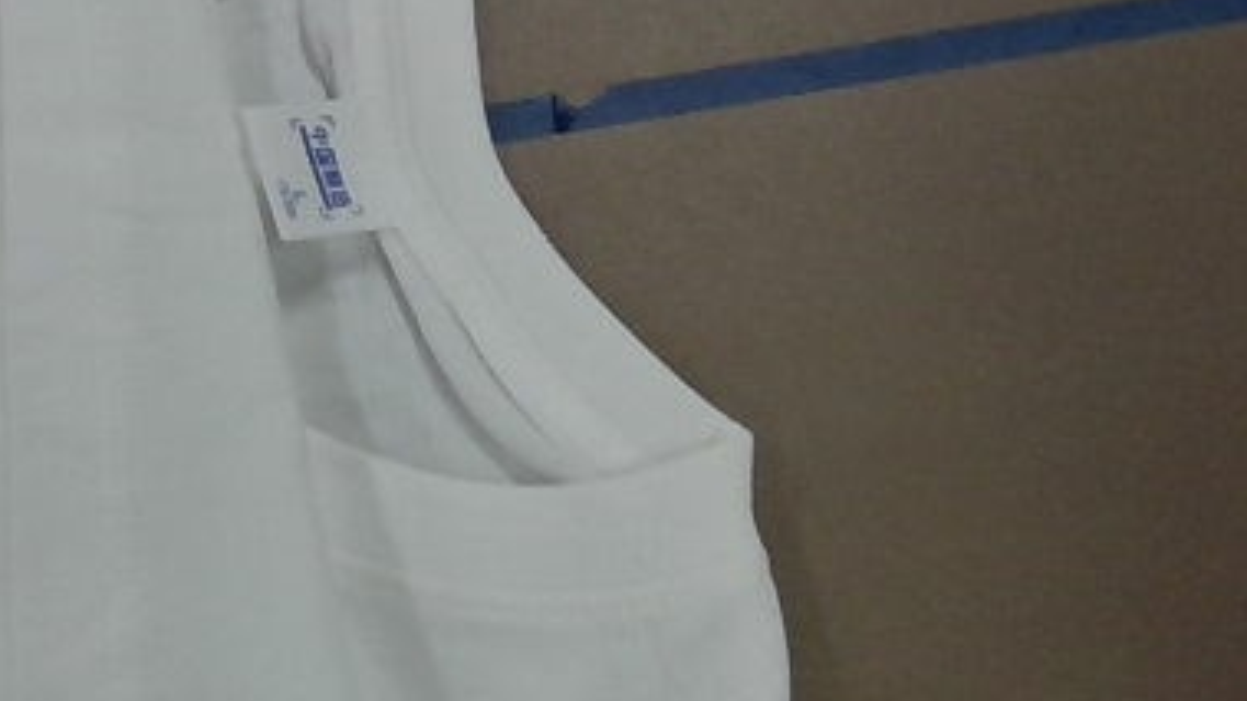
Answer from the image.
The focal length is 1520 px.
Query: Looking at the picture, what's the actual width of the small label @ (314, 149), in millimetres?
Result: Approximately 25 mm.
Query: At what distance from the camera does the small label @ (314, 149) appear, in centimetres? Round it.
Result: Approximately 31 cm.
